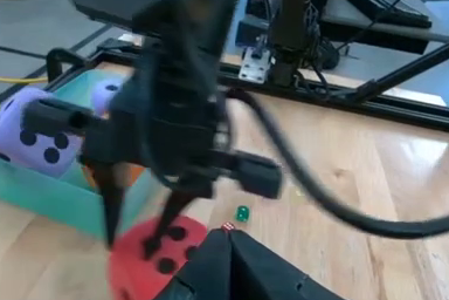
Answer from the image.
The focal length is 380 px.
Relative to the jaws, the side-to-side position of the red die at (139, 272) is 52 mm left.
Seen from the wrist camera, the purple die at (33, 150) is offset from the fingertips by 168 mm left.
Along the gripper's pointing direction, the red die at (139, 272) lies ahead of the fingertips by 161 mm.
The arm's lateral step to align the jaws with the teal bin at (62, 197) is 139 mm left.
